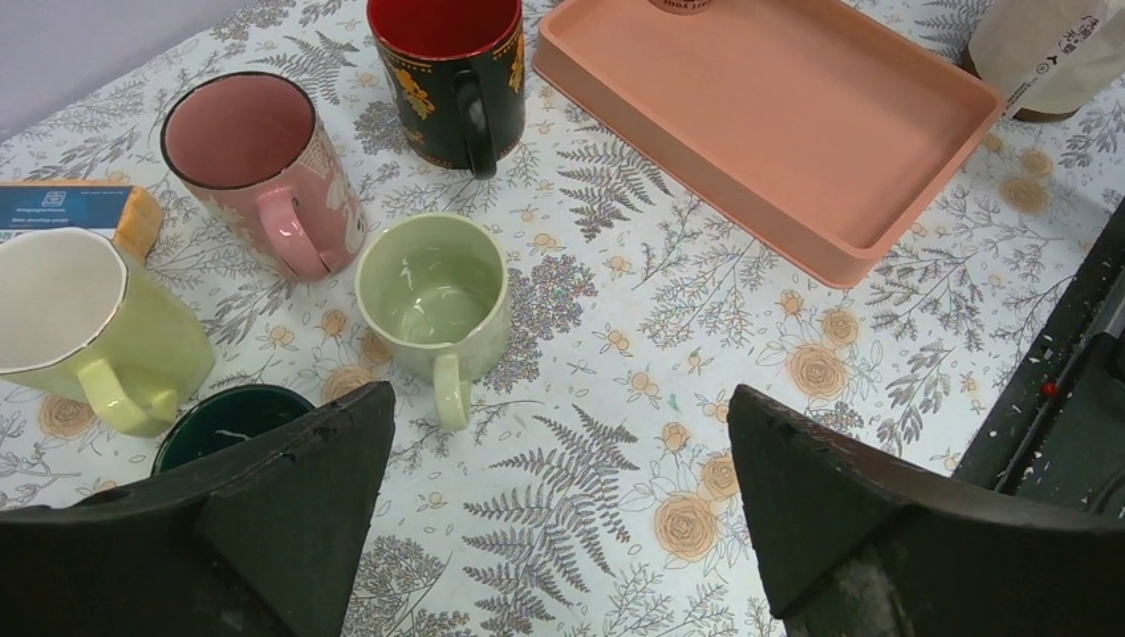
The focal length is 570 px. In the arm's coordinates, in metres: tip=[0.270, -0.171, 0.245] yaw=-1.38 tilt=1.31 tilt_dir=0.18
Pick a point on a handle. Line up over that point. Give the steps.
Handle: pixel (466, 82)
Spot straight below the gripper: (549, 512)
Gap right in the image ≈ -0.059 m
Gap up in the image ≈ 0.251 m
Image right, in the arm's axes = (cos(yaw), sin(yaw)) = (cos(-1.38), sin(-1.38)) = (0.190, -0.982)
Image up, in the arm's axes = (-sin(yaw), cos(yaw)) = (0.982, 0.190)
Move = gap right × image right + gap up × image up = -0.059 × (0.190, -0.982) + 0.251 × (0.982, 0.190) = (0.235, 0.106) m
Target = tip + move = (0.270, -0.171) + (0.235, 0.106) = (0.505, -0.065) m
Length of the move = √(0.235² + 0.106²) = 0.258 m
Lined up already (within 0.02 m)? 0.258 ≥ 0.02, so no
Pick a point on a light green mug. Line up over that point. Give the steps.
Light green mug: pixel (106, 345)
Spot straight below the gripper: (549, 512)
Gap right in the image ≈ -0.227 m
Gap up in the image ≈ 0.065 m
Image right, in the arm's axes = (cos(yaw), sin(yaw)) = (cos(-1.38), sin(-1.38)) = (0.190, -0.982)
Image up, in the arm's axes = (-sin(yaw), cos(yaw)) = (0.982, 0.190)
Move = gap right × image right + gap up × image up = -0.227 × (0.190, -0.982) + 0.065 × (0.982, 0.190) = (0.021, 0.235) m
Target = tip + move = (0.270, -0.171) + (0.021, 0.235) = (0.291, 0.064) m
Length of the move = √(0.021² + 0.235²) = 0.236 m
Lined up already (within 0.02 m)? 0.236 ≥ 0.02, so no
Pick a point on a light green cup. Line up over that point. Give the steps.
Light green cup: pixel (431, 275)
Spot straight below the gripper: (549, 512)
Gap right in the image ≈ -0.083 m
Gap up in the image ≈ 0.150 m
Image right, in the arm's axes = (cos(yaw), sin(yaw)) = (cos(-1.38), sin(-1.38)) = (0.190, -0.982)
Image up, in the arm's axes = (-sin(yaw), cos(yaw)) = (0.982, 0.190)
Move = gap right × image right + gap up × image up = -0.083 × (0.190, -0.982) + 0.150 × (0.982, 0.190) = (0.132, 0.110) m
Target = tip + move = (0.270, -0.171) + (0.132, 0.110) = (0.402, -0.061) m
Length of the move = √(0.132² + 0.110²) = 0.172 m
Lined up already (within 0.02 m)? 0.172 ≥ 0.02, so no
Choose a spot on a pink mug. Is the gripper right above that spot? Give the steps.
Pink mug: pixel (247, 151)
Spot straight below the gripper: (549, 512)
Gap right in the image ≈ -0.197 m
Gap up in the image ≈ 0.207 m
Image right, in the arm's axes = (cos(yaw), sin(yaw)) = (cos(-1.38), sin(-1.38)) = (0.190, -0.982)
Image up, in the arm's axes = (-sin(yaw), cos(yaw)) = (0.982, 0.190)
Move = gap right × image right + gap up × image up = -0.197 × (0.190, -0.982) + 0.207 × (0.982, 0.190) = (0.166, 0.233) m
Target = tip + move = (0.270, -0.171) + (0.166, 0.233) = (0.436, 0.062) m
Length of the move = √(0.166² + 0.233²) = 0.286 m
Lined up (within 0.02 m)? 0.286 ≥ 0.02, so no
